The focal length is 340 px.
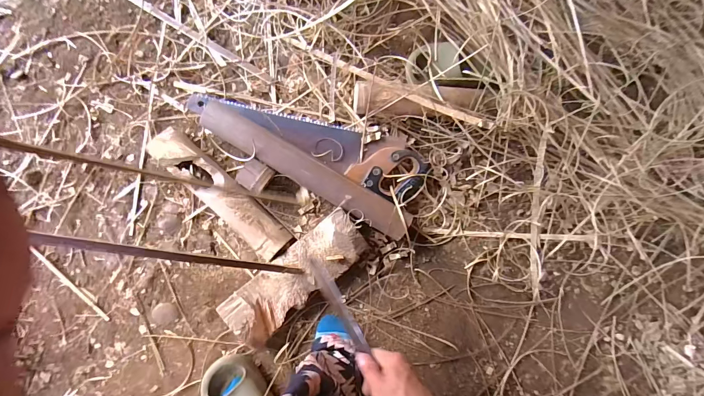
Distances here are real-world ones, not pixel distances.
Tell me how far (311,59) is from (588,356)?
86.0 cm

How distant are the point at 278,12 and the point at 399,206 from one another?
1.567 ft

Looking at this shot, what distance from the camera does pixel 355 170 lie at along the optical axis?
0.70 meters

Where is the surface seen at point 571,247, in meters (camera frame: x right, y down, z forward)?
(0.480, 0.107, 0.740)

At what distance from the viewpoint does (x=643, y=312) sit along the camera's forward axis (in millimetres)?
749

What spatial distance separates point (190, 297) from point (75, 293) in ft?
0.68

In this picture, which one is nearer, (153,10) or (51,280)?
(51,280)

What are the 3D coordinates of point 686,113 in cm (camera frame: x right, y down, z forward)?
(73.9, -18.7, 74.8)

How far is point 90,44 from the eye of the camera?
68.3 cm

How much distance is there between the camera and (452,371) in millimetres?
688

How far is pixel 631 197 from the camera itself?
702 millimetres

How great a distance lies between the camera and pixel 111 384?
62.9 cm

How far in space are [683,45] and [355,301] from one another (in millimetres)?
894

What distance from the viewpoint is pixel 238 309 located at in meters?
0.60

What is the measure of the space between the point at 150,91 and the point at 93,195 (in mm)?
233

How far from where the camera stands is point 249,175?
2.109ft

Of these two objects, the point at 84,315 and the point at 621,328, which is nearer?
the point at 84,315

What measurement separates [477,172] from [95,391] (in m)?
0.85

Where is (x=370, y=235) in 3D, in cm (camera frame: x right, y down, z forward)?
(3.9, 7.9, 71.2)

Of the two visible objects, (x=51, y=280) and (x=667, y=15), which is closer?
(x=51, y=280)

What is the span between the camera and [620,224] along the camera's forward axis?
28.74 inches
